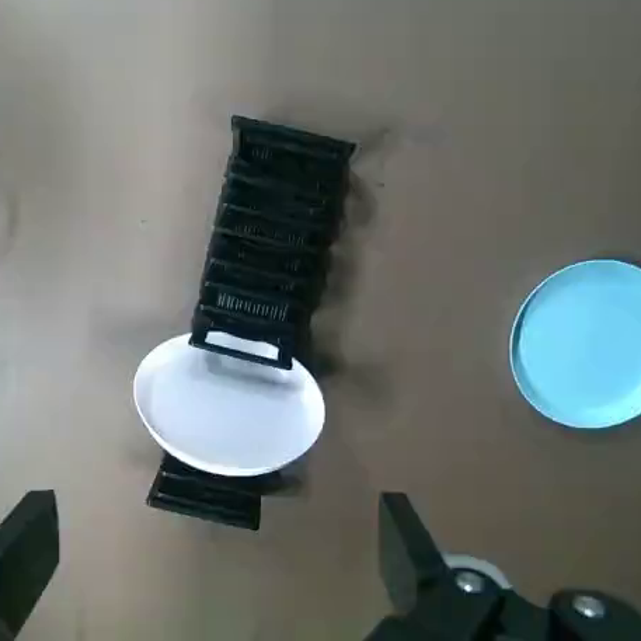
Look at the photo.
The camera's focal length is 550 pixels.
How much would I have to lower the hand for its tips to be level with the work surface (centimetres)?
44.9 centimetres
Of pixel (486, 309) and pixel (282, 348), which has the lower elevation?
Pixel (486, 309)
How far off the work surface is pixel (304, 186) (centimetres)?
2.8 centimetres
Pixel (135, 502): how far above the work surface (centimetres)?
0.0 centimetres
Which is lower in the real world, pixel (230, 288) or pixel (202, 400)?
Pixel (230, 288)
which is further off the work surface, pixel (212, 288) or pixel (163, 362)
Pixel (163, 362)
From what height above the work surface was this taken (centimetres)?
59.7 centimetres
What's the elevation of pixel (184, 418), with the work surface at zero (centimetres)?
11.2 centimetres
